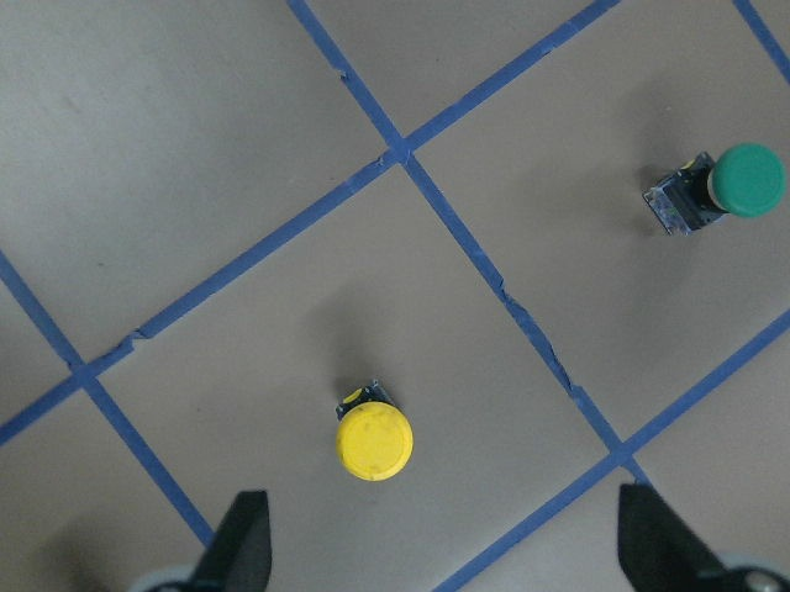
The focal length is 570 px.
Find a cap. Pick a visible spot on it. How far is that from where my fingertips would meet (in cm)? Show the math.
Where the fingertips would meet: pixel (439, 502), depth ≈ 16.0 cm
Cap: pixel (374, 432), depth ≈ 28.2 cm
Ahead = object depth - fingertip depth = 28.2 - 16.0 = 12.2 cm
Right of the fingertips ≈ -2.3 cm
Down from the fingertips ≈ 0.9 cm
Straight-line distance = √(ahead² + right² + down²) = √(12.2² + (-2.3)² + 0.9²) = 12.4 cm
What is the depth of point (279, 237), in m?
0.36
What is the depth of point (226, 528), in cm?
12.6
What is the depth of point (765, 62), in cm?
37.1
